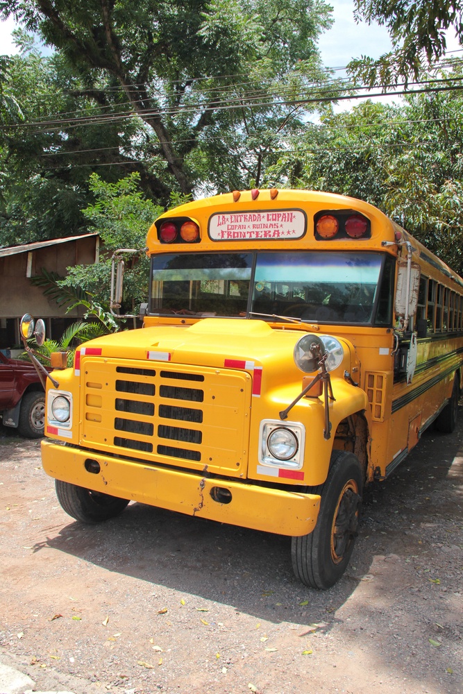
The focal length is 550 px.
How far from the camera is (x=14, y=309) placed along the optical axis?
38.0 ft

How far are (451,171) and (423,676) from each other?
10.8 metres

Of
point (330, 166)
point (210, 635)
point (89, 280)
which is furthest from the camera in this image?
point (330, 166)

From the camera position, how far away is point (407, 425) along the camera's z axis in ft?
17.3

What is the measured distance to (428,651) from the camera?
3.03 metres

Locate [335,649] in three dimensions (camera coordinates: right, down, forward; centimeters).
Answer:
(57, 165, 302)

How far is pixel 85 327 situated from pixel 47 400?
18.6 ft

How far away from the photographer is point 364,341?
4246mm

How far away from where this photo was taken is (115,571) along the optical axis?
3.80m

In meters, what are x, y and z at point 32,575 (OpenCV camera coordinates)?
(-1.34, 1.55, 3.74)

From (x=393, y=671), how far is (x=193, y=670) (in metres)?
1.03

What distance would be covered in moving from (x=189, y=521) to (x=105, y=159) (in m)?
16.0

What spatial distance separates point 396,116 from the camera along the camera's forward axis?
44.0ft

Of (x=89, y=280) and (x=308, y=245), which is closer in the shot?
(x=308, y=245)

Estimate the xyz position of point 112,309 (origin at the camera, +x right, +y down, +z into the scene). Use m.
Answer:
(-1.15, -0.37, 5.34)

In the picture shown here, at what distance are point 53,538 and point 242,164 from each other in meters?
17.7

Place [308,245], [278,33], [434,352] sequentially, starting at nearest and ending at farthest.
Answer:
[308,245] → [434,352] → [278,33]

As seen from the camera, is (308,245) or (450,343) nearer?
(308,245)

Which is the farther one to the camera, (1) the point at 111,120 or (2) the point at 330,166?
(1) the point at 111,120

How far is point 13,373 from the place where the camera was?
307 inches

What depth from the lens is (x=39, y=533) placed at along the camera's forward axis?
451cm

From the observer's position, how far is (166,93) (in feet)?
62.4

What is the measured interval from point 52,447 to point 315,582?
2.06m
